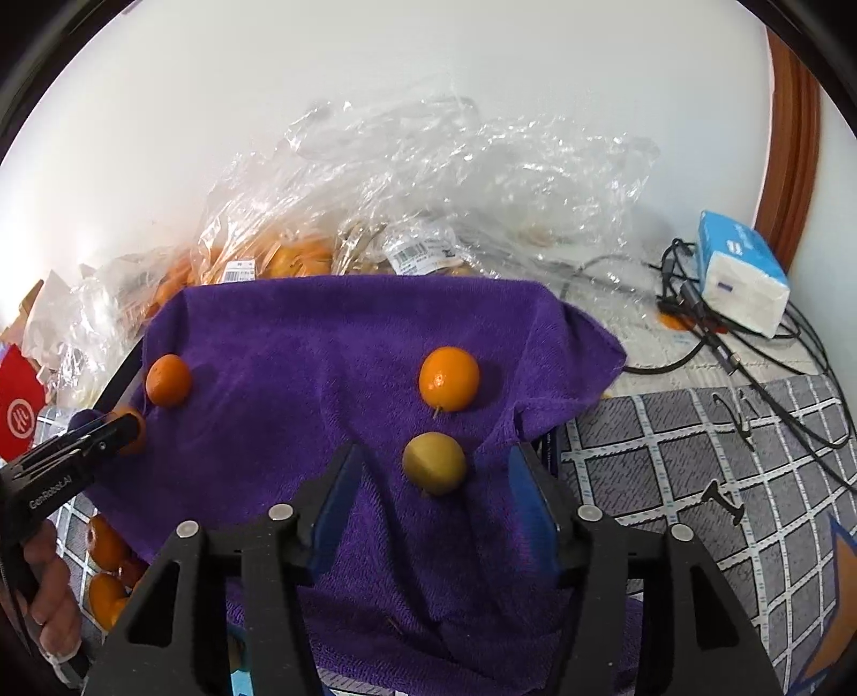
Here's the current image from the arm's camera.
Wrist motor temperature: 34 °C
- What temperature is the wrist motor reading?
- The wrist motor reads 34 °C.
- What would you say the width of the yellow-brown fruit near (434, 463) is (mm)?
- 28 mm
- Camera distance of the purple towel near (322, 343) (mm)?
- 216 mm
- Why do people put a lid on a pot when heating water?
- A lid keeps the heat in so the water boils faster.
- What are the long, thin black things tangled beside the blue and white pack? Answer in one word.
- Cables
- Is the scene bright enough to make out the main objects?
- Yes, the scene is well lit and the main objects are easy to see.
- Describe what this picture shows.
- Black gripper jaws point towards round fruits resting on a purple towel, with clear plastic bags of fruit behind it and a patterned grey cloth to the right.
